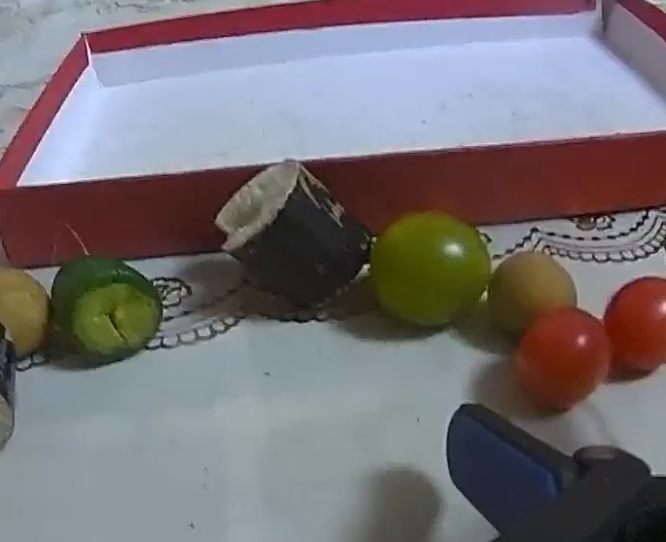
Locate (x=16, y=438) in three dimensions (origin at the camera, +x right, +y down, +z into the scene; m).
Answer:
(-0.087, 0.048, 0.184)

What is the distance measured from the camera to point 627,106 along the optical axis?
33.5 cm

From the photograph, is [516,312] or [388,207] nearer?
[516,312]

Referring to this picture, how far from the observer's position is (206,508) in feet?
0.545

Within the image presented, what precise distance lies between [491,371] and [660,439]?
0.053 meters

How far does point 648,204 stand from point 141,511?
0.211 metres

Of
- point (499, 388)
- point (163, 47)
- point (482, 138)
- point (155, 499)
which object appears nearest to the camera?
point (155, 499)

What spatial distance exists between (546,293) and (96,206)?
5.85 inches

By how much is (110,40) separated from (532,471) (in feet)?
1.180

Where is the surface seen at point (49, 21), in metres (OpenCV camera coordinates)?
(-0.228, -0.204, 0.534)

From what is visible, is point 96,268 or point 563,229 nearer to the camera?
point 96,268

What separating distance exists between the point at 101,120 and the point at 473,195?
8.10 inches

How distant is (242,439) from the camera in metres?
0.184

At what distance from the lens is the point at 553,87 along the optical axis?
13.98 inches

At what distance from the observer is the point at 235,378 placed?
204 mm

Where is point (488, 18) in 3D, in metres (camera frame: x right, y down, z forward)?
(0.095, -0.145, 0.402)

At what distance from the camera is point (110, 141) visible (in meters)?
0.333

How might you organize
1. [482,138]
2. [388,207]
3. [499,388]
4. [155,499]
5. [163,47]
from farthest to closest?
[163,47] → [482,138] → [388,207] → [499,388] → [155,499]

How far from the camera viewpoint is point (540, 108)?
336 millimetres

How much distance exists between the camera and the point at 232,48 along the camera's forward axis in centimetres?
39.3

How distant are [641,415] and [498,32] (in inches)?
11.22

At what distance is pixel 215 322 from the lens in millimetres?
225

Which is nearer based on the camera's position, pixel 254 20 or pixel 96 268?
pixel 96 268
